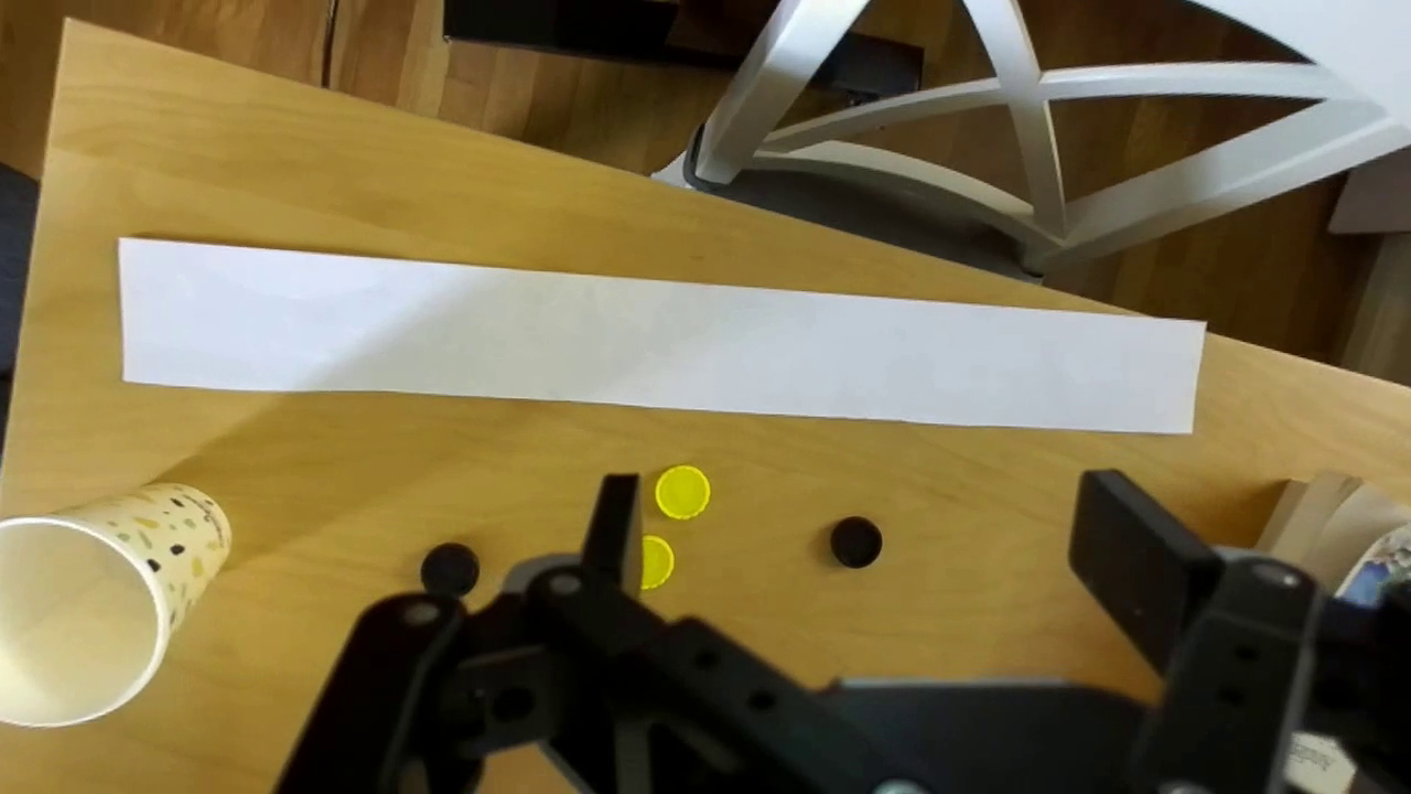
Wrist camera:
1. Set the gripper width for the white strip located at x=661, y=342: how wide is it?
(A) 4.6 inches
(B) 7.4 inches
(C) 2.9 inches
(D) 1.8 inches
C
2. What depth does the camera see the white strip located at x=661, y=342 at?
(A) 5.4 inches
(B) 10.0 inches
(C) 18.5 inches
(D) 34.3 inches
C
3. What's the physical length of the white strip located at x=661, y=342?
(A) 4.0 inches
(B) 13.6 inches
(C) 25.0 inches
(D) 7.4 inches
C
